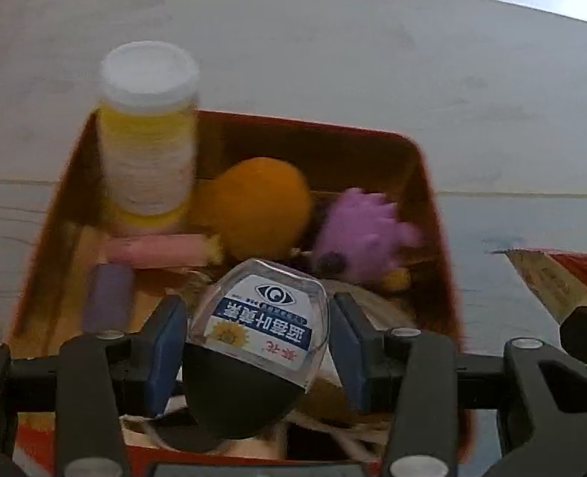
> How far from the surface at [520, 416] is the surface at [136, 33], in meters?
0.433 m
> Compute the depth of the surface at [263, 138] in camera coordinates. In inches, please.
11.7 in
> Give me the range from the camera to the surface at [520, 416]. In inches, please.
3.2 in
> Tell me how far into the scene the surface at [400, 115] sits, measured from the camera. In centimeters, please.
41.3 cm
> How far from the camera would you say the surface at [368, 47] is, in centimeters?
46.3 cm
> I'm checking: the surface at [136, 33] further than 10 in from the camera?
yep
